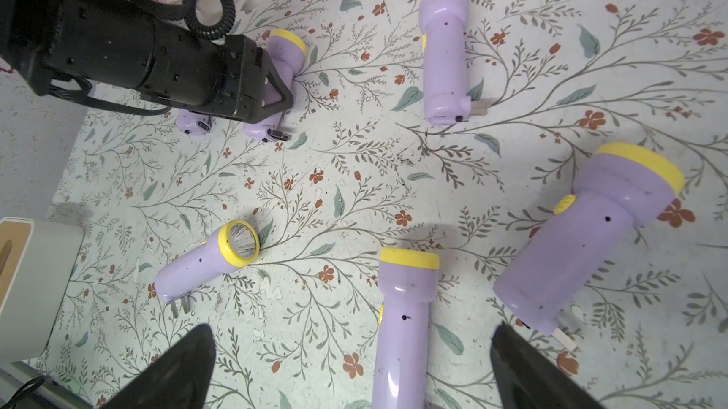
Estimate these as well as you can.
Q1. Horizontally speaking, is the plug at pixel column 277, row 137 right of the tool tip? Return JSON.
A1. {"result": false}

